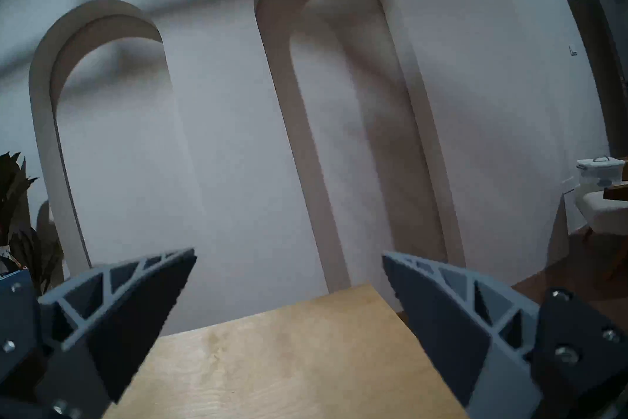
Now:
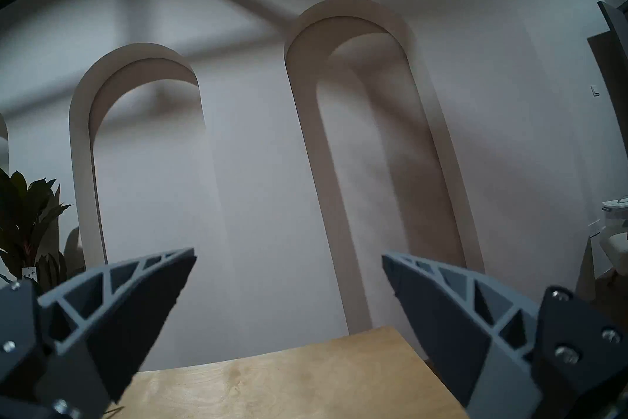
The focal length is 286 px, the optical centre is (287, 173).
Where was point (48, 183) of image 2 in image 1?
[13, 157]
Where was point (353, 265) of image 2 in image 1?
[330, 223]
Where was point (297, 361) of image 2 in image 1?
[276, 323]
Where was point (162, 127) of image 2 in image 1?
[126, 89]
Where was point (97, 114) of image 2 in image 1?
[58, 79]
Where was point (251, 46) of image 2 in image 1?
out of view
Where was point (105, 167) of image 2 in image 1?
[70, 135]
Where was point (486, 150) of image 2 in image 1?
[462, 107]
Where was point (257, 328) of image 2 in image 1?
[238, 289]
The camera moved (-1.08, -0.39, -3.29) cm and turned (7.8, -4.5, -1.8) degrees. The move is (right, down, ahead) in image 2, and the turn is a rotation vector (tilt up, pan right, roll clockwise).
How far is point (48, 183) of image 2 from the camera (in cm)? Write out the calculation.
In image 1: (13, 157)
Lens distortion: too large to triangulate
Depth ≈ 139.4 cm
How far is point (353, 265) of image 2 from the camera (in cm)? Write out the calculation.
In image 1: (330, 223)
Lens distortion: small
Corrected for the turn = (330, 223) rotated by (-7.8, 4.5, 1.8) degrees = (353, 267)
Shift in y = 267 - 265 = 2 px, too small to triangulate
Depth ≈ 159.3 cm
